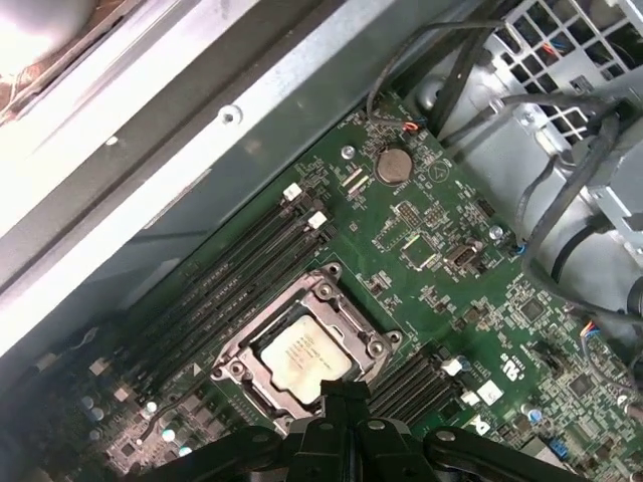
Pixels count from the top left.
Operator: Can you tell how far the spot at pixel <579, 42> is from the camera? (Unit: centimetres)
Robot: I'd say 18.8 cm.
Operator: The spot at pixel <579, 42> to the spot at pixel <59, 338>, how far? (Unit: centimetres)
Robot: Roughly 28.8 cm.
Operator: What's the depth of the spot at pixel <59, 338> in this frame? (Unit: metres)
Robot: I'd estimate 0.191 m.
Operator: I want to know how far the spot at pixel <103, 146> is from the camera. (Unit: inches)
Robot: That's 3.3 in.
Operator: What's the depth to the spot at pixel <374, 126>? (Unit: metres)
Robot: I'd say 0.237 m.
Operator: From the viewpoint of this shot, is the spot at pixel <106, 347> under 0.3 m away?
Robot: Yes.
